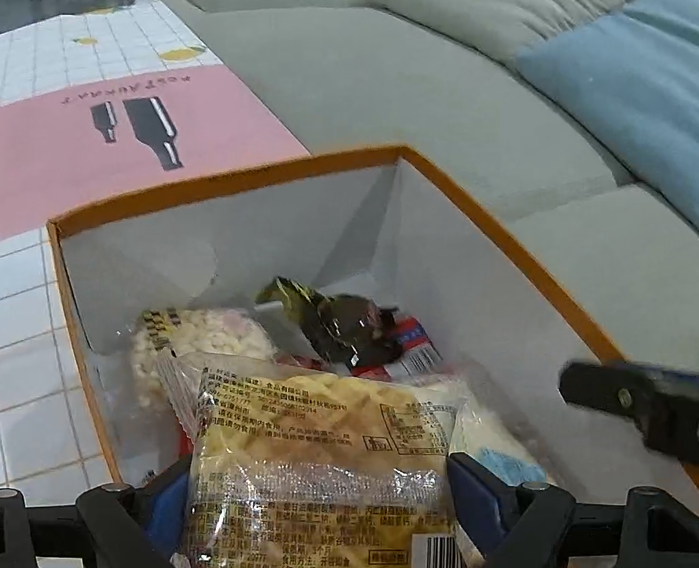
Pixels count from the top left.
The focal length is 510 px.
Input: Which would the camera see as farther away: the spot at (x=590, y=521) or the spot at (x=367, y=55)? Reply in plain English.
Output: Farther: the spot at (x=367, y=55)
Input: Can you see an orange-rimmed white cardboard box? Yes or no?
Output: Yes
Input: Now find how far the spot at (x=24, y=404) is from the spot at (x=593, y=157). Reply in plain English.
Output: ~68.4 centimetres
